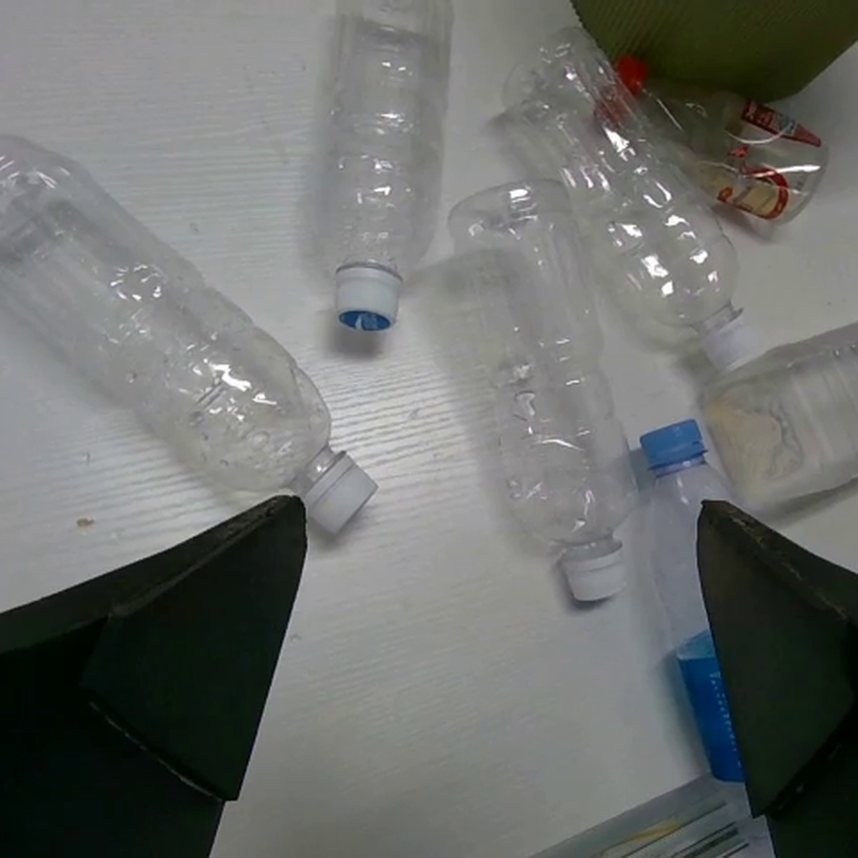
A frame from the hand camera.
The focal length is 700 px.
> If the gripper moved left, as seen from its wrist camera, would that carry it toward the blue cap @ (672,445)?
A) no B) yes
A) no
> Suppose the lens faces south horizontally: is the blue-capped bottle @ (689,481) more to the west or east of the image centre?
A) west B) east
A) west
> With x counting up from the image's left edge, would assigning the blue cap @ (672,445)'s x to the white-capped bottle @ (390,81) by mistake give an x that is too small or too large?
A) too small B) too large
B) too large
> Sweeping across the picture rightward, which of the blue-capped bottle @ (689,481) or the white-capped bottle @ (390,81) gets touched first?
A) the blue-capped bottle B) the white-capped bottle
B) the white-capped bottle
